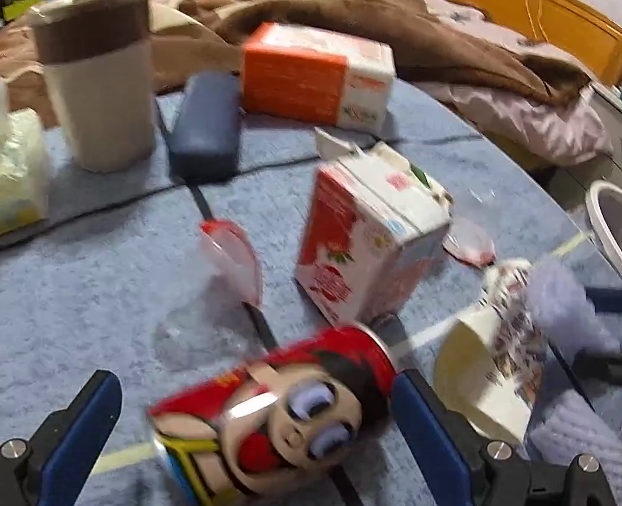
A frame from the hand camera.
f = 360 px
The estimated depth of the spot at 487,425 from the camera is 14.2 centimetres.
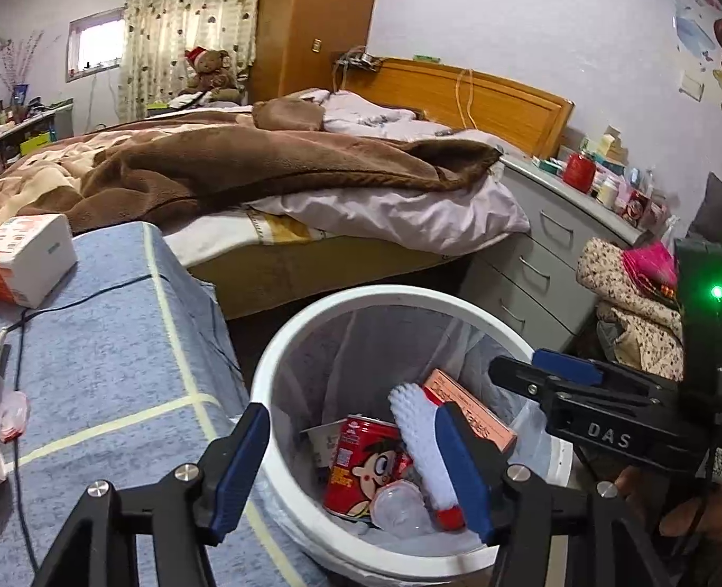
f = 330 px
The estimated depth of the spot at 361,89 from the camera is 164.6 centimetres.
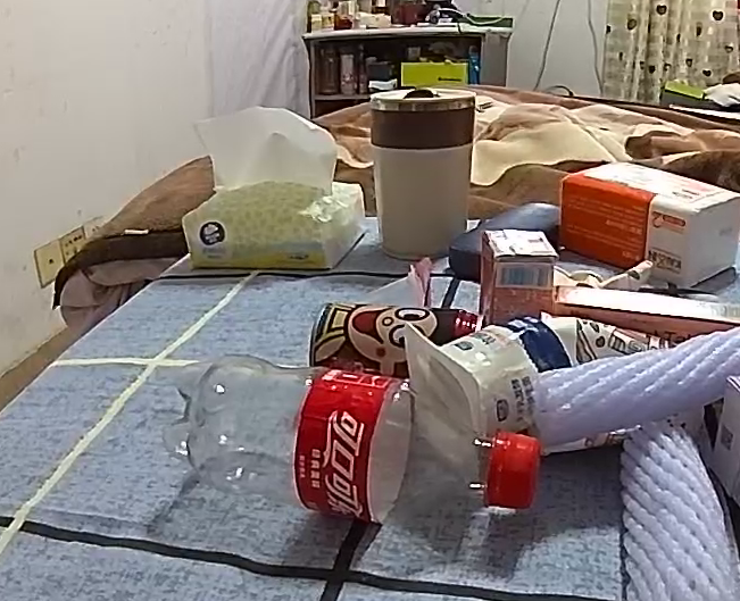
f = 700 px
The estimated depth of the spot at 463,122 from the camera is 54.9 centimetres.
